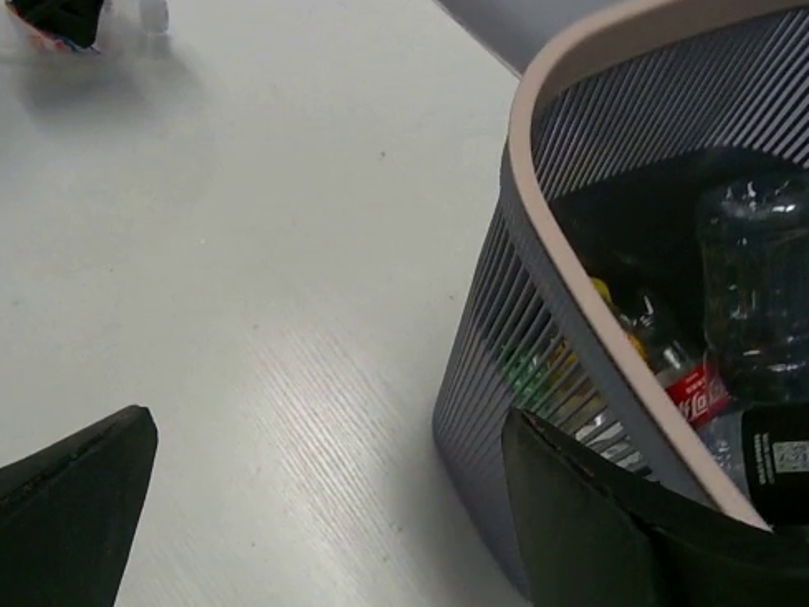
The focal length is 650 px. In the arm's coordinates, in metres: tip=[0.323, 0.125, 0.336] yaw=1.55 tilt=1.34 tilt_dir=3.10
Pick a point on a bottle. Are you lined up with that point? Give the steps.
Bottle: at (806, 462)
Where the gripper would land if it went straight down: (310, 582)
Gap right in the image: about 0.237 m
Gap up in the image: about 0.039 m
Image right, in the arm's axes = (cos(yaw), sin(yaw)) = (cos(1.55), sin(1.55)) = (0.021, 1.000)
Image up, in the arm's axes = (-sin(yaw), cos(yaw)) = (-1.000, 0.021)
Move = gap right * image right + gap up * image up = 0.237 * (0.021, 1.000) + 0.039 * (-1.000, 0.021) = (-0.034, 0.238) m
Goal = tip + move = (0.323, 0.125) + (-0.034, 0.238) = (0.289, 0.363) m
Length of the move = sqrt((-0.034)^2 + 0.238^2) = 0.240 m
Lined up (within 0.02 m)? 0.240 >= 0.02, so no
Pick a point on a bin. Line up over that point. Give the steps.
Bin: at (743, 68)
Where the gripper would land if it went straight down: (310, 582)
Gap right in the image: about 0.188 m
Gap up in the image: about 0.197 m
Image right, in the arm's axes = (cos(yaw), sin(yaw)) = (cos(1.55), sin(1.55)) = (0.021, 1.000)
Image up, in the arm's axes = (-sin(yaw), cos(yaw)) = (-1.000, 0.021)
Move = gap right * image right + gap up * image up = 0.188 * (0.021, 1.000) + 0.197 * (-1.000, 0.021) = (-0.193, 0.192) m
Goal = tip + move = (0.323, 0.125) + (-0.193, 0.192) = (0.130, 0.317) m
Length of the move = sqrt((-0.193)^2 + 0.192^2) = 0.272 m
Lined up before moving (within 0.02 m)? 0.272 >= 0.02, so no
